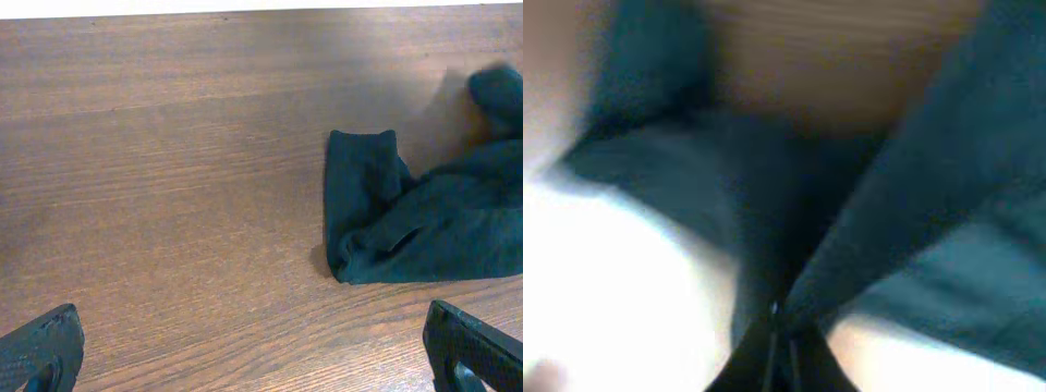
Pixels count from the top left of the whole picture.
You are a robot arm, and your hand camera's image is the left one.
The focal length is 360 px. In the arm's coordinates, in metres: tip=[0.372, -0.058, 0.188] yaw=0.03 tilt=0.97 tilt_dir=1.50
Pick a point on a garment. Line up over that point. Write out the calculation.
Garment: at (440, 231)
Where the gripper would land: (216, 367)
Offset right in the image: about 0.204 m
Offset up in the image: about 0.118 m
Image right, in the arm's axes = (cos(yaw), sin(yaw)) = (cos(0.03), sin(0.03)) = (1.000, 0.030)
Image up, in the arm's axes = (-sin(yaw), cos(yaw)) = (-0.030, 1.000)
Move = offset right * image right + offset up * image up = 0.204 * (1.000, 0.030) + 0.118 * (-0.030, 1.000) = (0.200, 0.124) m
Goal = tip + move = (0.372, -0.058) + (0.200, 0.124) = (0.572, 0.066) m
Length of the move = sqrt(0.200^2 + 0.124^2) = 0.235 m
Lined up before the move (within 0.02 m)? 0.235 >= 0.02, so no
